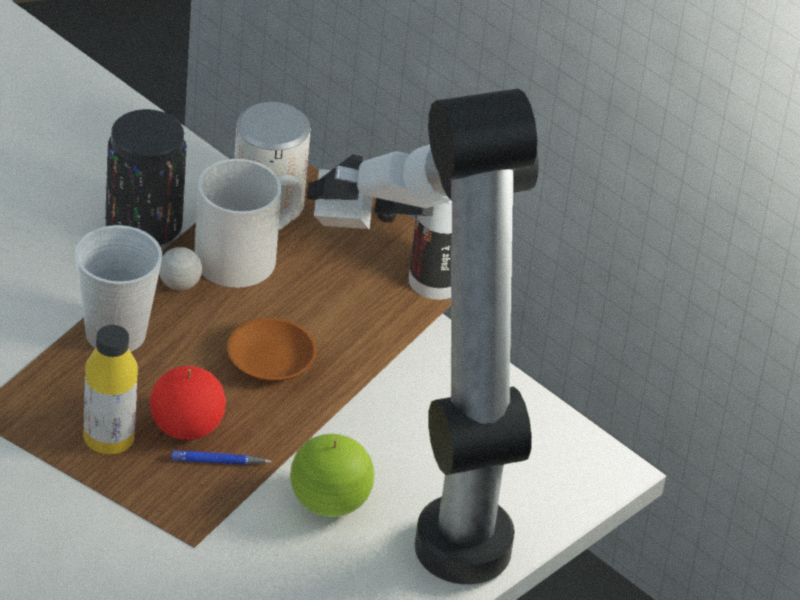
Q: The cup seen at (118, 280) — depth, in centimetres? A rough figure will do. Return JSON.
A: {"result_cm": 335}
Q: nearer the camera? the bottle seen at (110, 392) or pixel (516, 343)
Return JSON.
A: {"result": "bottle seen at (110, 392)"}
Q: The jar seen at (146, 174) is how far from the camera, in centimetres? A rough figure will do. Return JSON.
A: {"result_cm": 338}
Q: Next: pixel (260, 54) or the mug seen at (241, 221), which is closer to the camera? Return JSON.
A: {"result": "mug seen at (241, 221)"}
Q: Say which is more distant from the camera: pixel (501, 499) or pixel (214, 138). Return JSON.
A: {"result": "pixel (214, 138)"}
Q: the depth at pixel (446, 248), in centimetres? A rough figure will do. Return JSON.
A: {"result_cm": 339}
Q: distance camera pixel (143, 110)
[centimetres] A rough figure will do. Return JSON.
A: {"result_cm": 342}
Q: please estimate depth for pixel (359, 469)
[centimetres] A rough figure will do. Return JSON.
A: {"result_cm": 317}
